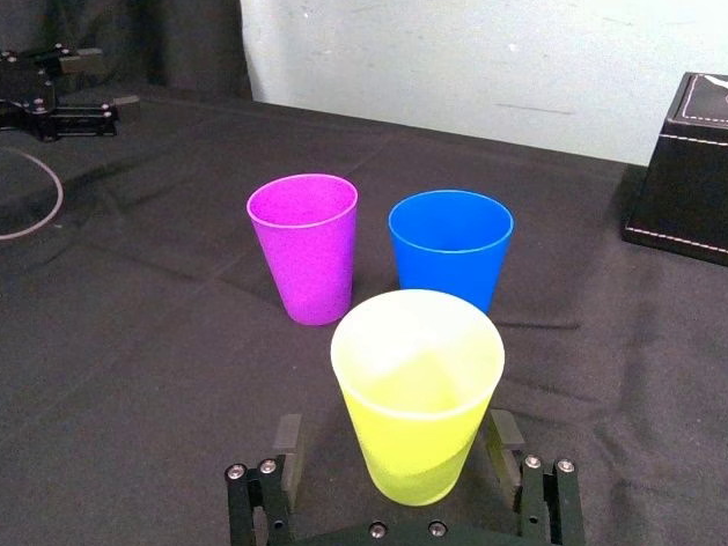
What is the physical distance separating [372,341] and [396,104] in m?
0.76

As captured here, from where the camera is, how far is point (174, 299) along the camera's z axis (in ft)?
1.07

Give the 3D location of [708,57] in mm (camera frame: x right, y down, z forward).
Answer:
(441, -276, 581)

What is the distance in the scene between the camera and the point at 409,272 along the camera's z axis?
0.24 metres

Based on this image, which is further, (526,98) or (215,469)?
(526,98)

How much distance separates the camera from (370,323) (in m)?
0.19

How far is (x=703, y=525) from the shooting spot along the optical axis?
0.618 feet

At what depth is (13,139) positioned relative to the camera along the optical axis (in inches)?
23.92

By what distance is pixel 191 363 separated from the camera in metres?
0.28

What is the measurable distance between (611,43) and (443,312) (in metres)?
0.63

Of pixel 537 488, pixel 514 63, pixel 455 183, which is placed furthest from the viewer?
pixel 514 63

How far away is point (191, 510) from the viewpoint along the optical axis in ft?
0.68

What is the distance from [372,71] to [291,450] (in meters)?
0.83

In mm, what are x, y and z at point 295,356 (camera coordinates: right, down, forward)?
(-42, 51, 278)

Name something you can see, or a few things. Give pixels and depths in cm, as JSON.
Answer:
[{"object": "purple cup", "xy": [304, 245], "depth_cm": 24.8}, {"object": "black tabletop", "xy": [141, 321], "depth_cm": 31.1}, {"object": "black tissue box", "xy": [686, 170], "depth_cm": 30.4}, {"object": "yellow-green cup", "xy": [417, 390], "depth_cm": 20.8}]

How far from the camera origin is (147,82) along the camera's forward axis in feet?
2.80

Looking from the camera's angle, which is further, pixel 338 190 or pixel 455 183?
pixel 455 183

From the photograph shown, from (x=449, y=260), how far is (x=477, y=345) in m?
0.05
